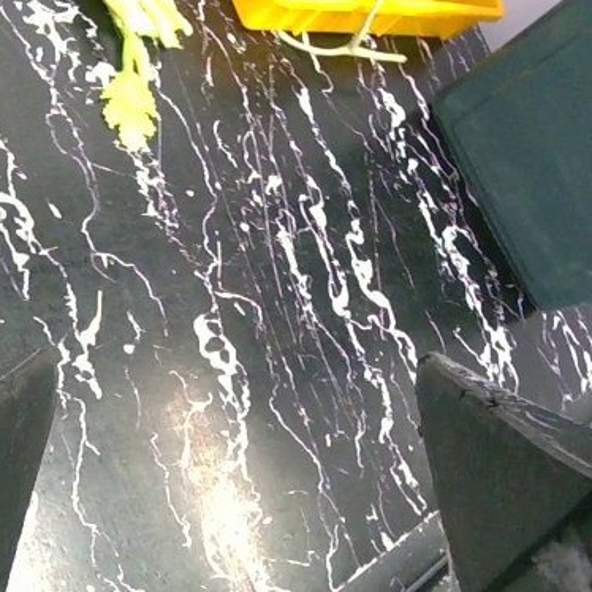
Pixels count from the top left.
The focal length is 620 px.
1. What lateral correction lines the TCP up with the yellow tray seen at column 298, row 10? Tell me briefly.
Roughly 4.8 centimetres to the right for the yellow tray.
2. remaining TCP advance to the yellow tray? Tell me briefly.
About 42.8 centimetres.
